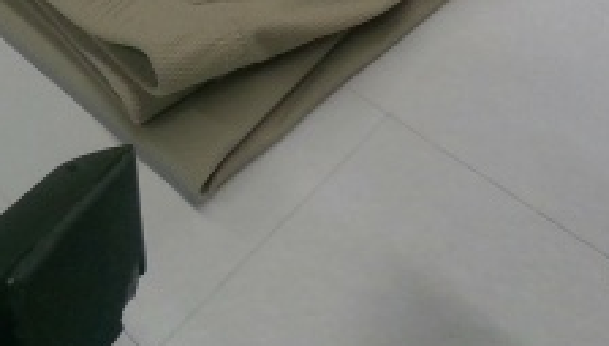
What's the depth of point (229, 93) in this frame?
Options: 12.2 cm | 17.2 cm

17.2 cm

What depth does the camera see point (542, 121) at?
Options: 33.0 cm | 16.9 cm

16.9 cm

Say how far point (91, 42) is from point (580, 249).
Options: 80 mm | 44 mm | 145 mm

145 mm

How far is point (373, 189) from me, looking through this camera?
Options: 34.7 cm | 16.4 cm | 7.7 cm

16.4 cm

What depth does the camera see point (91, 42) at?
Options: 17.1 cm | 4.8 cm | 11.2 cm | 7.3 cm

17.1 cm

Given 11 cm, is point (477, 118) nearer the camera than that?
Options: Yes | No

No

